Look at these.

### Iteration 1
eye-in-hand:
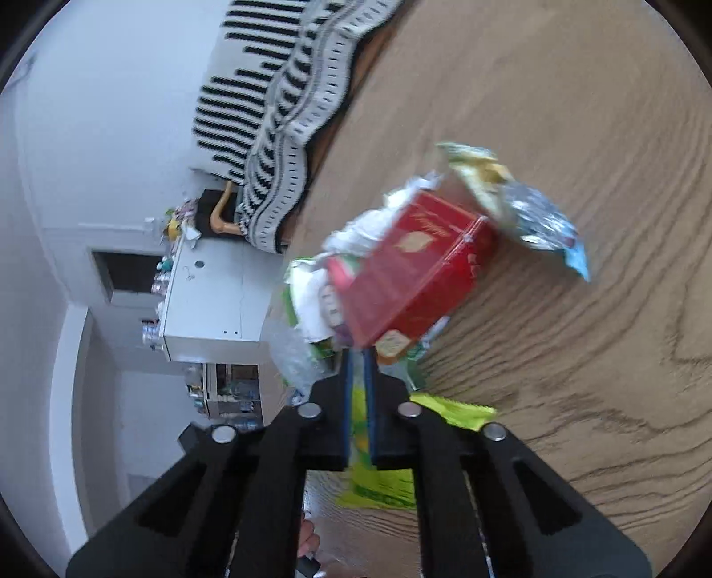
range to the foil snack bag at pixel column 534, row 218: 10.0 centimeters
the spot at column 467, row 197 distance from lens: 15.4 centimeters
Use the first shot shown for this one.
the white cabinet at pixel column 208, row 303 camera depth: 142.0 centimeters

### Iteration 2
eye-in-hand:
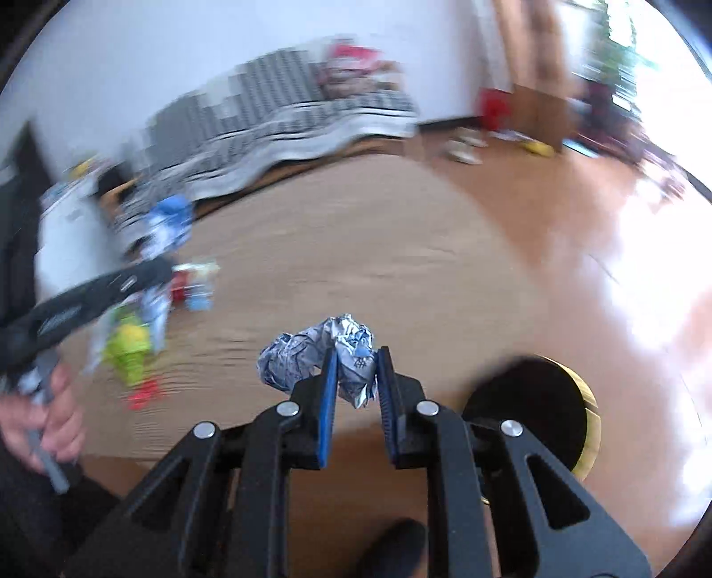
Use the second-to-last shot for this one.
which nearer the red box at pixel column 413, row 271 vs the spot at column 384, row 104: The red box at pixel column 413, row 271

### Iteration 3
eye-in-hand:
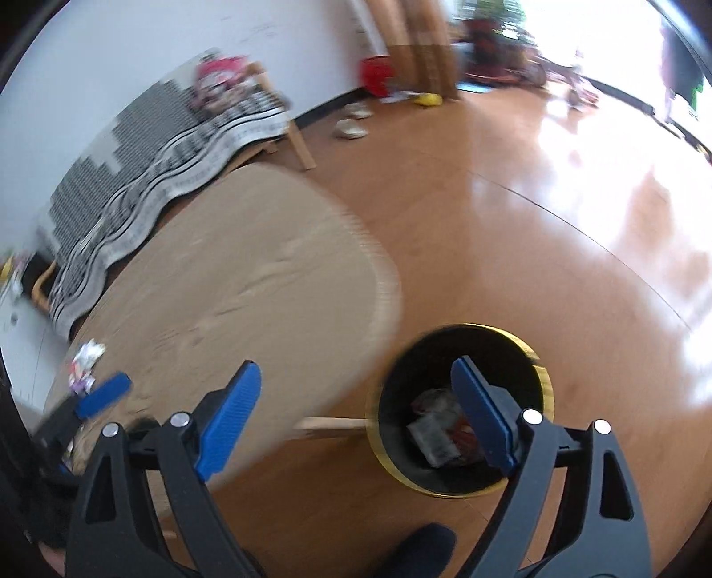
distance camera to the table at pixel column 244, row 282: 28.4 centimeters
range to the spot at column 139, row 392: 24.7 centimeters

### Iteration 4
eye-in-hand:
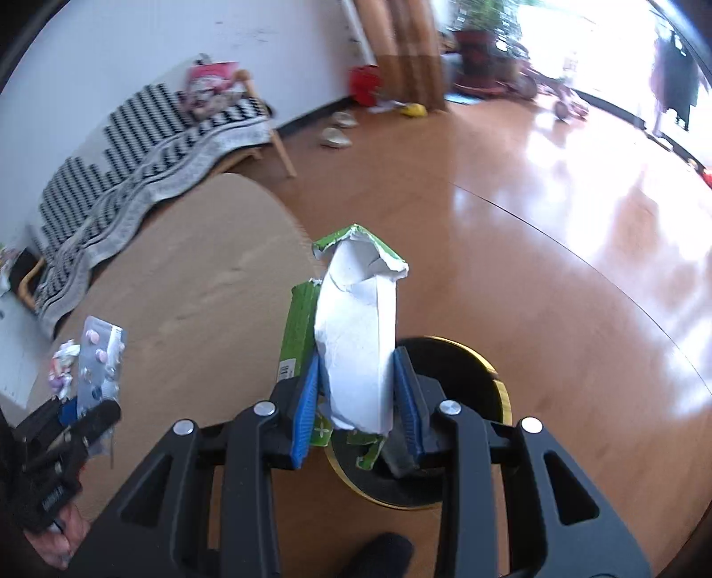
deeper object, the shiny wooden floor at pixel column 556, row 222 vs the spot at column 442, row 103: The spot at column 442, row 103
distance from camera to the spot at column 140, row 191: 82.8 centimeters
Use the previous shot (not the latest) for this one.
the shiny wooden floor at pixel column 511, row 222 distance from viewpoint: 79.1 centimeters
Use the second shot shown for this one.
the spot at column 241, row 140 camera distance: 107.3 centimeters
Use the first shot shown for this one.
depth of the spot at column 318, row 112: 79.2 centimeters
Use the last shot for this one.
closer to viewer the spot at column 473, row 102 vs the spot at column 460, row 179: The spot at column 460, row 179
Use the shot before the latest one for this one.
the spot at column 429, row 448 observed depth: 44.6 centimeters
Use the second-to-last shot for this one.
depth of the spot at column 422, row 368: 46.8 centimeters
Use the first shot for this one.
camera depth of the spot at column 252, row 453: 6.3 centimeters
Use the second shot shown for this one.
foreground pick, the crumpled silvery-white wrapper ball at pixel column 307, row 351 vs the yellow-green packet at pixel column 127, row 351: The crumpled silvery-white wrapper ball
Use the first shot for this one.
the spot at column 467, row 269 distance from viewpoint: 13.5 centimeters
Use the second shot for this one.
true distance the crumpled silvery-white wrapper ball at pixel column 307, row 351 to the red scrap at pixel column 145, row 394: 31.7 centimeters
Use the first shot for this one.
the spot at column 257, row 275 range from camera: 172.1 centimeters
